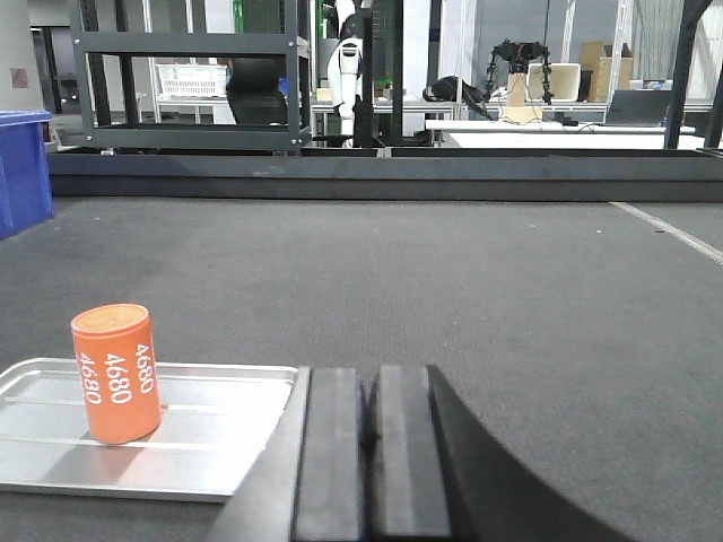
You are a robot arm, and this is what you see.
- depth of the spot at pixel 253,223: 91.2 centimetres
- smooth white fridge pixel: Not in view
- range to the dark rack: 161.2 centimetres
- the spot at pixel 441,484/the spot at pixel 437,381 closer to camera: The spot at pixel 441,484
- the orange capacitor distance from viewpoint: 36.2 centimetres
